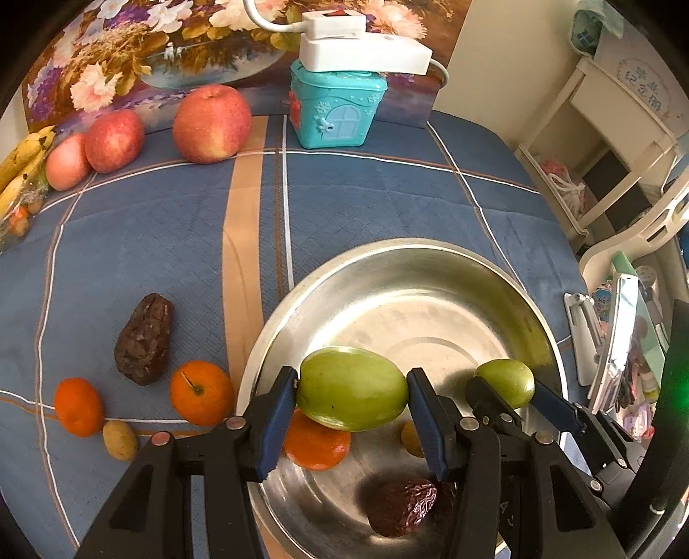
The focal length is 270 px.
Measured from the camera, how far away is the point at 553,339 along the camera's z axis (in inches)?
6.45

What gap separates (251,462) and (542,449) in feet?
0.290

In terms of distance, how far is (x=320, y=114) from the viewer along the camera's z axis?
0.189 meters

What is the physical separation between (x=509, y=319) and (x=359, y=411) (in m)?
0.152

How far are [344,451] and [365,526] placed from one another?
6.5 cm

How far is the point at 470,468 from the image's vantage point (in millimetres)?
54

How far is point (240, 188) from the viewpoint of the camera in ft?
0.606

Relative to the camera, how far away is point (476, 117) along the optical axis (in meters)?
0.346

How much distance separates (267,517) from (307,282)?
0.124m

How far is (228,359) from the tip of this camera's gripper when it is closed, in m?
0.072

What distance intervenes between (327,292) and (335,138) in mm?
171

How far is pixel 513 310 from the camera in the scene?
17.8 cm

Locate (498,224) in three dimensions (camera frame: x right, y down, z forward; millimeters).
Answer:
(162, -84, 244)

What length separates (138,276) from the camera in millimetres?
143

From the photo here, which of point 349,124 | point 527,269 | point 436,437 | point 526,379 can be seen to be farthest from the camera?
point 527,269

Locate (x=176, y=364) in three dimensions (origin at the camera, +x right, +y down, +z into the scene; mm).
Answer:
(-105, 38, 134)

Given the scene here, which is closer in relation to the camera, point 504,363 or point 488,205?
point 504,363

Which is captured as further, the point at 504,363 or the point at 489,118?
the point at 489,118

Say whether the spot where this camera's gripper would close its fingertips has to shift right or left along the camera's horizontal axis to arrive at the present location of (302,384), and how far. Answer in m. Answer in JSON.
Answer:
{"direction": "left", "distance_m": 0.018}

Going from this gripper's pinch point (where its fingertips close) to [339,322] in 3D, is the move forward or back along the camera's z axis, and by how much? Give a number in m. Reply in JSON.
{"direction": "forward", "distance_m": 0.031}

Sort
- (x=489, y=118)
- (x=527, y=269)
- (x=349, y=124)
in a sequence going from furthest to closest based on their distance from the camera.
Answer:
(x=489, y=118), (x=527, y=269), (x=349, y=124)

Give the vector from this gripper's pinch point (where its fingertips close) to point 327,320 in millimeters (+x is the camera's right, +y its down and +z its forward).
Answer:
(-12, -24, 24)

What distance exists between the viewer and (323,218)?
0.187 meters

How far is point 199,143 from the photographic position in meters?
0.166

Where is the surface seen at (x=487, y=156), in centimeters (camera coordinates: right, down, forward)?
(20.5, -21.6, 30.8)

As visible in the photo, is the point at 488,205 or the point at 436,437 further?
the point at 488,205

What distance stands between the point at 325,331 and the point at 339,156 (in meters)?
0.173
